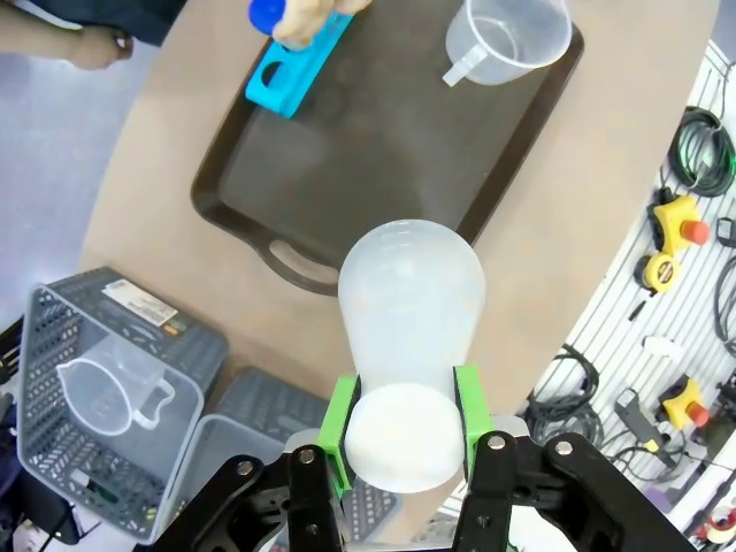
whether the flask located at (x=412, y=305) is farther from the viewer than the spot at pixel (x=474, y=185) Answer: no
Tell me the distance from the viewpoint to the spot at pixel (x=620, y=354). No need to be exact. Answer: 65cm
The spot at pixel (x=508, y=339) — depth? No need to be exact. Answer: 49cm
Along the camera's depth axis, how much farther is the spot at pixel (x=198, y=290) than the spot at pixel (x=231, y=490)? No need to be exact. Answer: 37cm
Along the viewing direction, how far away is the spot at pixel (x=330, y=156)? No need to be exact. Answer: 42cm
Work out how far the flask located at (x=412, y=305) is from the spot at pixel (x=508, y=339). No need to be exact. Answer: 35cm
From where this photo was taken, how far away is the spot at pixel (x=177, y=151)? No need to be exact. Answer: 42cm
